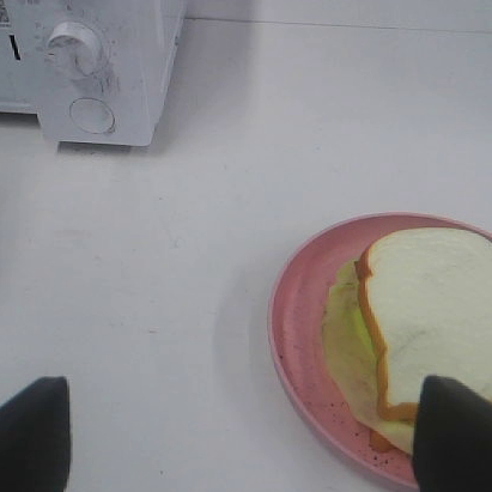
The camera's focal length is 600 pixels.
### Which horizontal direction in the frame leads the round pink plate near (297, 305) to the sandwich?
right

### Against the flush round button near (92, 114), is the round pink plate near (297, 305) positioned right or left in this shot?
right

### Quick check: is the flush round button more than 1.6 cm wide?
yes

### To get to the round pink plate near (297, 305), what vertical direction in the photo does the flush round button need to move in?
down

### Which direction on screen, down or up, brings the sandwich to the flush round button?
up

